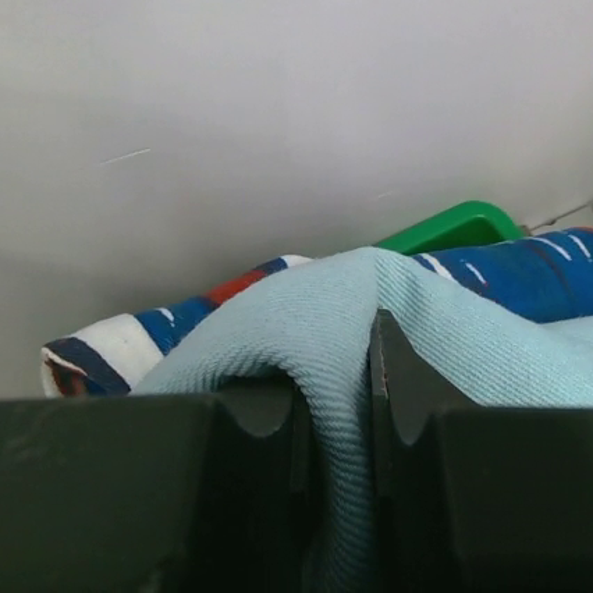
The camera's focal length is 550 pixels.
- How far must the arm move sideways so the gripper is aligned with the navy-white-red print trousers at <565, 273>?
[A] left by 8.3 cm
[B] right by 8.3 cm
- B
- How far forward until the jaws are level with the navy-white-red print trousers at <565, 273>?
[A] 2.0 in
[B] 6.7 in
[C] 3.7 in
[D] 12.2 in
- A
